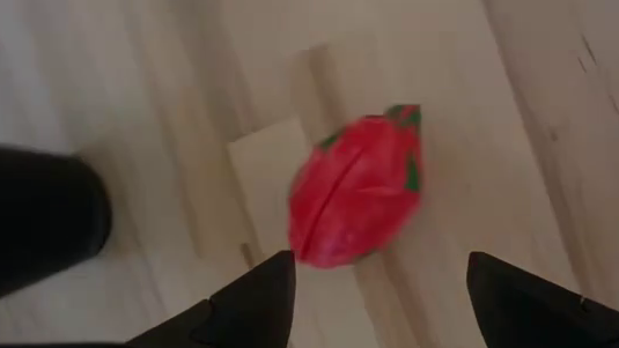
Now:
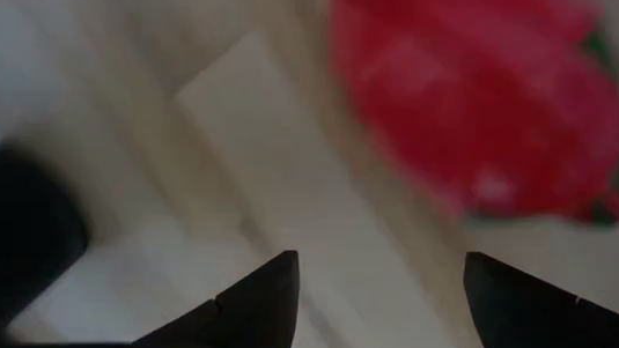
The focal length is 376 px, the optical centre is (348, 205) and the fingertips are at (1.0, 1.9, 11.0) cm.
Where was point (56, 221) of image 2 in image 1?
[92, 218]
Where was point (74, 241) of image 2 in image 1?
[97, 237]
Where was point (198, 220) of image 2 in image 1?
[209, 247]
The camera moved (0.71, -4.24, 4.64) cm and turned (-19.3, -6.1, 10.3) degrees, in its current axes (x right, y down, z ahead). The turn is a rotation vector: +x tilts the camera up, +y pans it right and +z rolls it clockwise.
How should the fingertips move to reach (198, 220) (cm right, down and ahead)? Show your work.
Same point in image 1: (209, 247)
Lens distortion: small
With the camera's turn undone = (209, 247) rotated by (19.3, 6.1, -10.3) degrees = (250, 140)
Shift in y = 140 - 220 = -80 px
Pixels from centre = 140 - 205 = -65 px
Depth = (focal length * move down - pixels from centre * move ahead) / shift = (376 * (-4.24) - (-65) * 4.64) / (-80) = (-1594.24 - (-301.6)) / (-80) = -1292.64 / (-80) = 16.2 cm
Right of the camera = (x - centre x) * depth / focal length = (198 - 348) * 16.2 / 376 = -6.5 cm
Down from the camera = (y - centre y) * depth / focal length = (220 - 205) * 16.2 / 376 = 0.6 cm
Offset = (right, down, depth) - fingertips = (-6.5, 0.6, 16.2) - (1.0, 1.9, 11.0) = (-7.5, -1.3, 5.2) cm
Would the fingertips close on that exact spot? no
